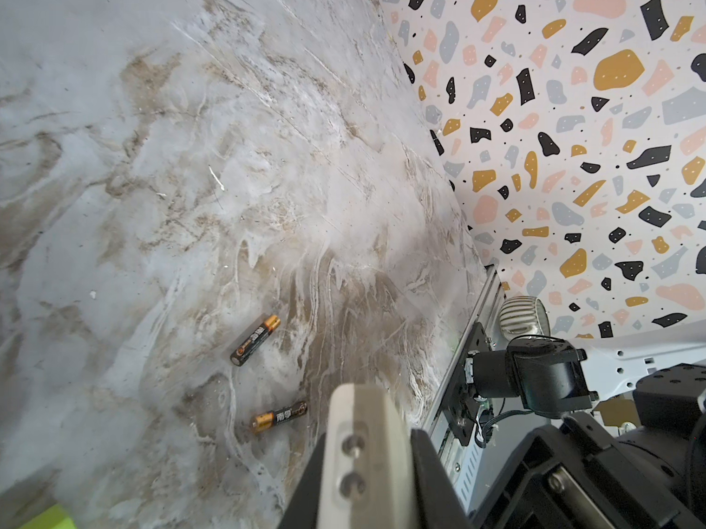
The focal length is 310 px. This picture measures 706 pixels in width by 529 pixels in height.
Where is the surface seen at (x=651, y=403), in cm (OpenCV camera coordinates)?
(20.5, 8.8, 20.0)

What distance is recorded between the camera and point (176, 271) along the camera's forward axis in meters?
0.209

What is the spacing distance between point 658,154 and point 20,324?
31.32 inches

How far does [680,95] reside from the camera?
0.481 meters

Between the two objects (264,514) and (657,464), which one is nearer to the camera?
(657,464)

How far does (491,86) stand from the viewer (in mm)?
601

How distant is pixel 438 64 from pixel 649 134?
39.0 centimetres

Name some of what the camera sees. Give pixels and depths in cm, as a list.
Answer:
- marble tabletop (74, 174): 18.4 cm

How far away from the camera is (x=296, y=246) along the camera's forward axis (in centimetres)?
28.8

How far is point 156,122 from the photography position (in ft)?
0.740

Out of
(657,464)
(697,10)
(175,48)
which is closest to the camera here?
(657,464)

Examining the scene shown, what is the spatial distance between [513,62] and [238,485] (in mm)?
710

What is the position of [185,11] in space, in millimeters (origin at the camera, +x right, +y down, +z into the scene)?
(-135, -191, 268)

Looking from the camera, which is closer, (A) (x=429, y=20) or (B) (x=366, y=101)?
(B) (x=366, y=101)

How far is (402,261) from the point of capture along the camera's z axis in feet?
1.369

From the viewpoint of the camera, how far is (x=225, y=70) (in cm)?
28.0

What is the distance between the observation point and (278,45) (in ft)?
1.127

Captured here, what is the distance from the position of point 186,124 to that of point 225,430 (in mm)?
204
